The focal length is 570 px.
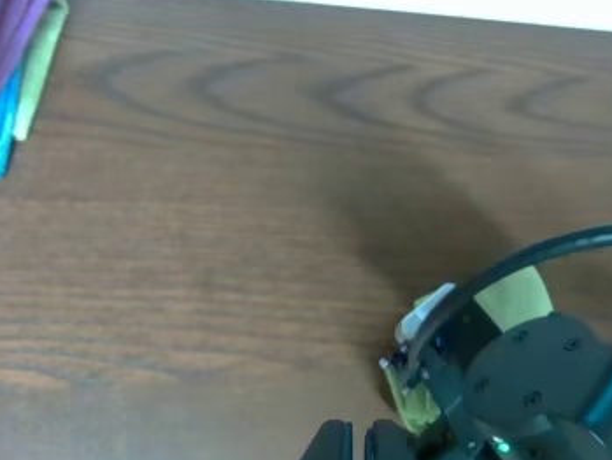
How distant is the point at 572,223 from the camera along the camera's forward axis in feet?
1.731

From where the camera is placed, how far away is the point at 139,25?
52.2 cm

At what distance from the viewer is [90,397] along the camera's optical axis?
16.24 inches

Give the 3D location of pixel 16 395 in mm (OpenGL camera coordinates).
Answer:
(-199, -115, -406)

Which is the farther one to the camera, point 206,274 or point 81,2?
point 81,2

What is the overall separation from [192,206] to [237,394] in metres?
0.154

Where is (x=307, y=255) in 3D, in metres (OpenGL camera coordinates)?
(0.003, -0.021, -0.474)

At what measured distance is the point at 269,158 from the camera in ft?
1.636

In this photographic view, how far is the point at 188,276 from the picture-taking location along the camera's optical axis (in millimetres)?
453

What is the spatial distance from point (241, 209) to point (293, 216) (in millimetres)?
44

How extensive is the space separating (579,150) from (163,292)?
0.422 metres

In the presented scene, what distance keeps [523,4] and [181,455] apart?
1.817 feet

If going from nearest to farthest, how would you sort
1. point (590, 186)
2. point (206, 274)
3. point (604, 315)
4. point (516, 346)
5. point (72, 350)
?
point (516, 346), point (72, 350), point (206, 274), point (604, 315), point (590, 186)

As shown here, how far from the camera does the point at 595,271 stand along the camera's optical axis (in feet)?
1.686

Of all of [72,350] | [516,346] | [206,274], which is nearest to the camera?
[516,346]

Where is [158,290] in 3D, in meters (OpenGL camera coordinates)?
(-0.111, -0.047, -0.445)

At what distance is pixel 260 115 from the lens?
0.511 meters

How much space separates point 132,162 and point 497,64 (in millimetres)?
370

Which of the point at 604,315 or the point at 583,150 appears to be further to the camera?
the point at 583,150

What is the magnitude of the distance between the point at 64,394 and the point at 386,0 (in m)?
0.472

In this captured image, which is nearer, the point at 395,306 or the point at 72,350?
the point at 72,350

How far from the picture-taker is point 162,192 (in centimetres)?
47.3

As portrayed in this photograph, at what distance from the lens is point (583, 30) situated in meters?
0.614
